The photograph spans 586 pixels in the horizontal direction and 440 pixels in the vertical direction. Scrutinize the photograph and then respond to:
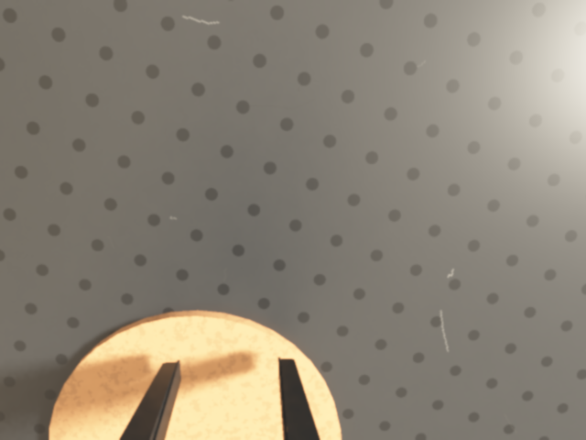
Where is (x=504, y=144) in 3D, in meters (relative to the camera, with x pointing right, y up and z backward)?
(0.058, 0.021, -0.133)

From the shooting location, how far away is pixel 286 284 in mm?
138

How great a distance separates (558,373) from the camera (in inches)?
5.94

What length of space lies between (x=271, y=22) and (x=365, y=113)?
0.112ft

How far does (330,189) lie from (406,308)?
43 millimetres

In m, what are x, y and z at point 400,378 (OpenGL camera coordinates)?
(0.033, -0.049, -0.147)

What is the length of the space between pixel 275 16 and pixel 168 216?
60 mm

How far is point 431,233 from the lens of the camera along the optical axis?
138 millimetres

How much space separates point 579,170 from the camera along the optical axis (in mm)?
137

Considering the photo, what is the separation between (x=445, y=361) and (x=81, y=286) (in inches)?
4.39

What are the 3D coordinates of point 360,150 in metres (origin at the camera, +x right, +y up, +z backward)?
(0.018, 0.019, -0.131)

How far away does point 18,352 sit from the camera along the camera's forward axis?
0.137m

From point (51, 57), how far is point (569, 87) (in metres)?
0.137

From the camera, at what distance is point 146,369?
136 millimetres

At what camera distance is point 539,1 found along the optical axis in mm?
126

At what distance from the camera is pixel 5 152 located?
0.406ft

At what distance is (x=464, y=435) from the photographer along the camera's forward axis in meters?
0.154
